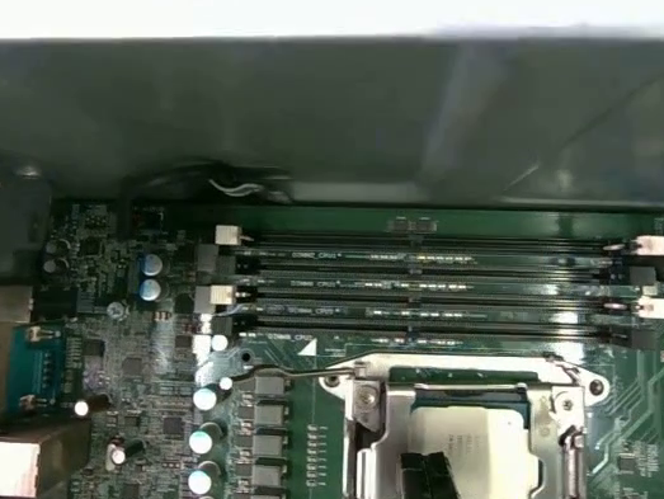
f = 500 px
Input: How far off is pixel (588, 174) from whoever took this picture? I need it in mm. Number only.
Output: 132
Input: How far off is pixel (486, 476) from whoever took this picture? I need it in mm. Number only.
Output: 169
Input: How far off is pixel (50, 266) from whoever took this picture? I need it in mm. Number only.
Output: 192
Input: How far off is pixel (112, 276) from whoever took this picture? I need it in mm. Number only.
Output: 195
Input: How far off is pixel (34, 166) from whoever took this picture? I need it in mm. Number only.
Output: 145
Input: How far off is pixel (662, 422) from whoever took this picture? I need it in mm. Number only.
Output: 172
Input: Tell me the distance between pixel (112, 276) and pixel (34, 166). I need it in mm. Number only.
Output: 60
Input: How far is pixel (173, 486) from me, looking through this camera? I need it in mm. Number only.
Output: 187
